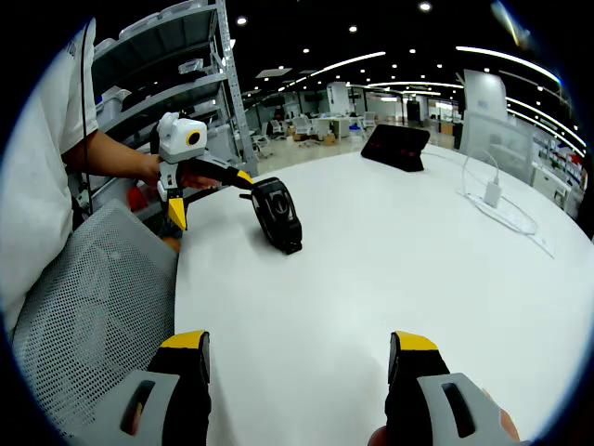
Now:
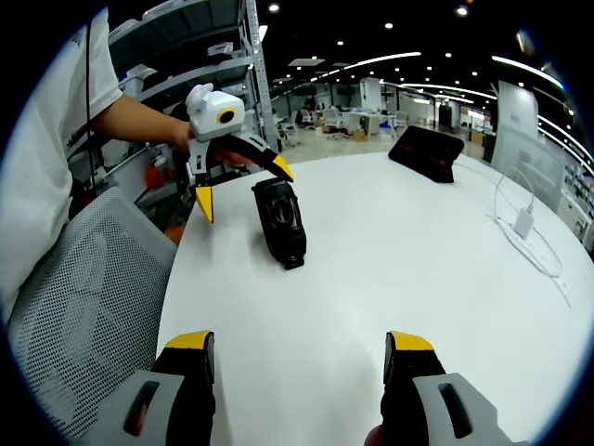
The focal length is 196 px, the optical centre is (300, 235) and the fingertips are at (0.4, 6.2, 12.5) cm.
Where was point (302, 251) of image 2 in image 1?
[299, 238]
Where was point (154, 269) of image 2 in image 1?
[158, 276]
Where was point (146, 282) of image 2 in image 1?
[151, 289]
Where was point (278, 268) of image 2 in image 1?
[280, 255]
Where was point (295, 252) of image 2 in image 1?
[293, 239]
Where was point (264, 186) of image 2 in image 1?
[260, 185]
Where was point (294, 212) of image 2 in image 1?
[290, 204]
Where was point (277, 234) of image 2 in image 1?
[277, 224]
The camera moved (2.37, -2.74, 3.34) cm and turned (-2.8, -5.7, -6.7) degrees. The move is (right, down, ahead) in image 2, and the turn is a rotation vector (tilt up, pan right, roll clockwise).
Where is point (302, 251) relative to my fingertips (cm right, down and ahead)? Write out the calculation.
Same point in image 1: (299, 238)
Lens distortion: small
Without the rotation = (299, 238) rotated by (2.8, 5.7, 6.7) degrees = (319, 229)
Shift in y = 229 − 251 = -22 px
Pixels from centre = 229 − 235 = -6 px
Depth = (focal length × move down − pixels from centre × move ahead) ÷ shift = (196 × (-2.74) − (-6) × 3.34) ÷ (-22) = (-537.04 − (-20.04)) ÷ (-22) = -517 ÷ (-22) = 23.5 cm
Right of the camera = (x − centre x) × depth ÷ focal length = (302 − 300) × 23.5 ÷ 196 = 0.2 cm
Down from the camera = (y − centre y) × depth ÷ focal length = (251 − 235) × 23.5 ÷ 196 = 1.9 cm
From the fingertips = (right, down, depth) − fingertips = (0.2, 1.9, 23.5) − (0.4, 6.2, 12.5) = (-0.2, -4.3, 11.0) cm
Is that point where the fingertips would close? no
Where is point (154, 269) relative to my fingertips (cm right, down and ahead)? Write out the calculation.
Same point in image 1: (158, 276)
Lens distortion: too large to triangulate
Depth by eye ≈ 24.8 cm
Right of the camera ≈ -23.4 cm
Down from the camera ≈ 5.6 cm
From the fingertips = (right, down, depth) − fingertips = (-23.4, 5.6, 24.8) − (0.4, 6.2, 12.5) = (-23.8, -0.6, 12.3) cm
Is that point where the fingertips would close? no
